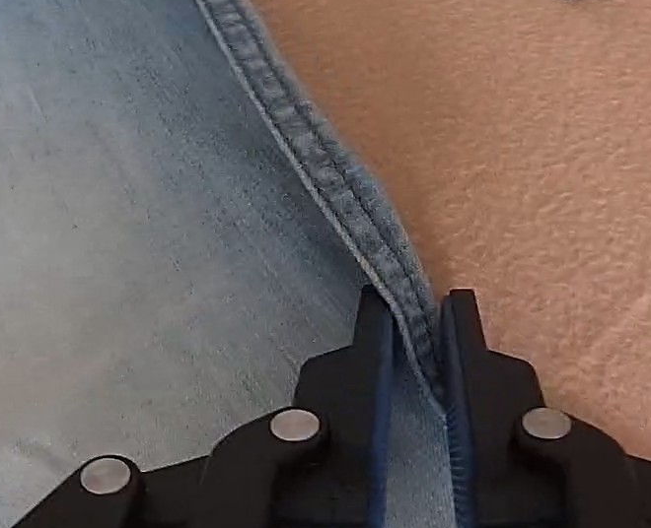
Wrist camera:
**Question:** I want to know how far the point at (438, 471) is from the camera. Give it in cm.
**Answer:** 11.4 centimeters

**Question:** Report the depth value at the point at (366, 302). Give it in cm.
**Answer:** 11.5 centimeters

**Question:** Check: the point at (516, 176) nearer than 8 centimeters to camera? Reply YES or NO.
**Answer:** NO

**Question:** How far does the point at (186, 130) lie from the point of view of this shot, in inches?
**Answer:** 5.6 inches

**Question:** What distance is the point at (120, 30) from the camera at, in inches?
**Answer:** 6.0 inches

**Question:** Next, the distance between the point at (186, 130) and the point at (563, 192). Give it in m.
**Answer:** 0.090 meters

